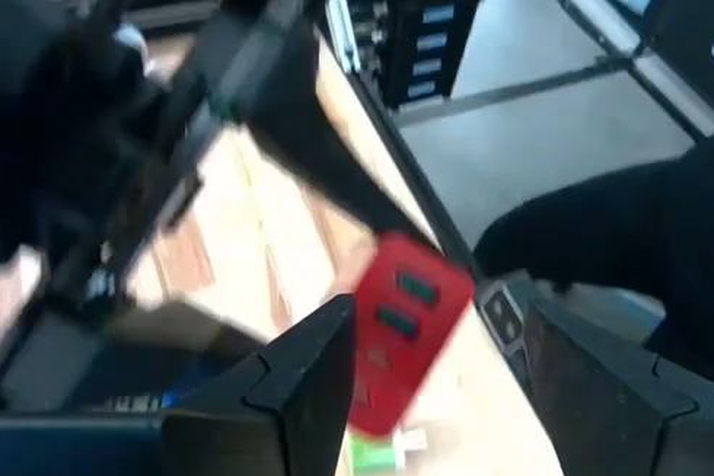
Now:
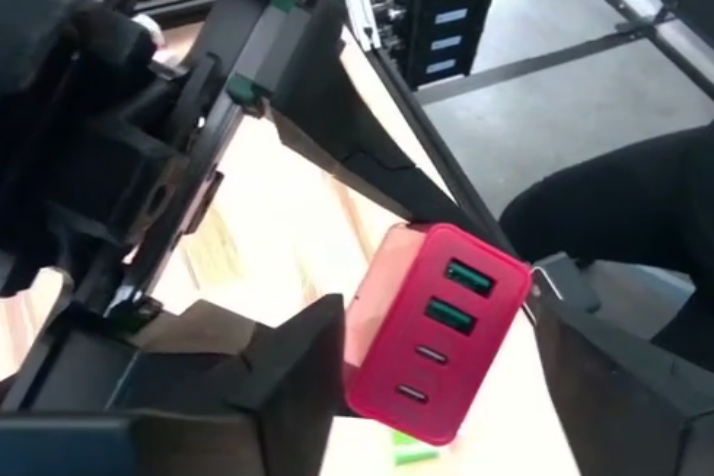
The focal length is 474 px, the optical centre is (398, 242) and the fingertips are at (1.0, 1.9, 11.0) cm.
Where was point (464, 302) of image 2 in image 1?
[412, 308]
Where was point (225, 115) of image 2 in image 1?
[206, 127]
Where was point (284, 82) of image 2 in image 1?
[261, 100]
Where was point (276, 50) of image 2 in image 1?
[255, 71]
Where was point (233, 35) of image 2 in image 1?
[218, 57]
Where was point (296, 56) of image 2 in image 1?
[272, 78]
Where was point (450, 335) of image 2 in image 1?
[399, 341]
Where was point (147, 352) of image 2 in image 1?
[115, 344]
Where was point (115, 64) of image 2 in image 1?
[104, 75]
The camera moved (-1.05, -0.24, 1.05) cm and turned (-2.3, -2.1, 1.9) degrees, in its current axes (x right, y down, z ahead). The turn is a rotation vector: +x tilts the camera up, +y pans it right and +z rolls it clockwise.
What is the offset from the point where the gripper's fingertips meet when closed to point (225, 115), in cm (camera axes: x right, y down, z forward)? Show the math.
Same point in image 1: (206, 127)
Lens distortion: small
With the camera's turn undone = (206, 127) rotated by (2.3, 2.1, -1.9) degrees = (220, 115)
Disparity in x = 220 - 225 = -5 px, too small to triangulate
Estimated depth ~ 11.9 cm
Right of the camera = (x - centre x) * depth / focal length = (225 - 398) * 11.9 / 474 = -4.3 cm
Down from the camera = (y - centre y) * depth / focal length = (115 - 242) * 11.9 / 474 = -3.2 cm
Offset = (right, down, depth) - fingertips = (-4.3, -3.2, 11.9) - (1.0, 1.9, 11.0) = (-5.3, -5.1, 0.9) cm
Is that point where the fingertips would close? no
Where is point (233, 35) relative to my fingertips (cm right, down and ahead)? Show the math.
Same point in image 1: (218, 57)
Lens distortion: small
With the camera's turn undone = (218, 57) rotated by (2.3, 2.1, -1.9) degrees = (229, 43)
Disparity in y = 43 - 35 = 8 px, too small to triangulate
Estimated depth ~ 11.7 cm
Right of the camera = (x - centre x) * depth / focal length = (233 - 398) * 11.7 / 474 = -4.1 cm
Down from the camera = (y - centre y) * depth / focal length = (35 - 242) * 11.7 / 474 = -5.1 cm
Offset = (right, down, depth) - fingertips = (-4.1, -5.1, 11.7) - (1.0, 1.9, 11.0) = (-5.1, -7.0, 0.7) cm
Is that point where the fingertips would close? no
